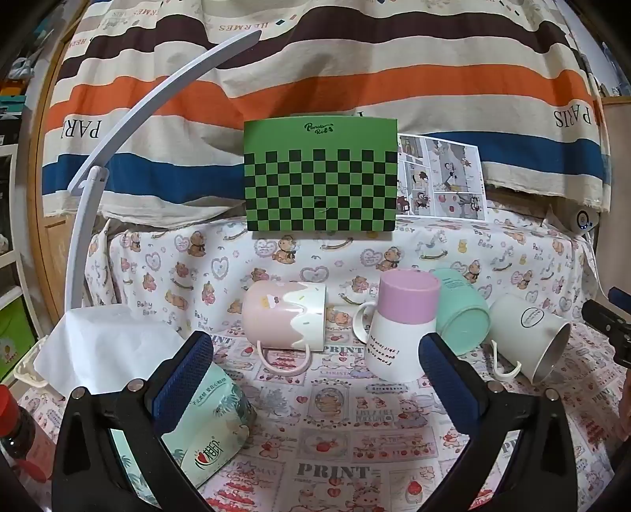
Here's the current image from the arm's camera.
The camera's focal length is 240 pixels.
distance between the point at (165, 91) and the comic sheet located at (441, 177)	42.2 centimetres
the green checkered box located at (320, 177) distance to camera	25.5 centimetres
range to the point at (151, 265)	33.0 centimetres
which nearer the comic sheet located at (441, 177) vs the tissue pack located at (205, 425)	The tissue pack
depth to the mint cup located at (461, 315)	22.9 centimetres
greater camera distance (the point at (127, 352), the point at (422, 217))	The point at (422, 217)
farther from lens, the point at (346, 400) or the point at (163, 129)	The point at (163, 129)
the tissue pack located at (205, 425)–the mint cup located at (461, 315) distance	26.4 centimetres
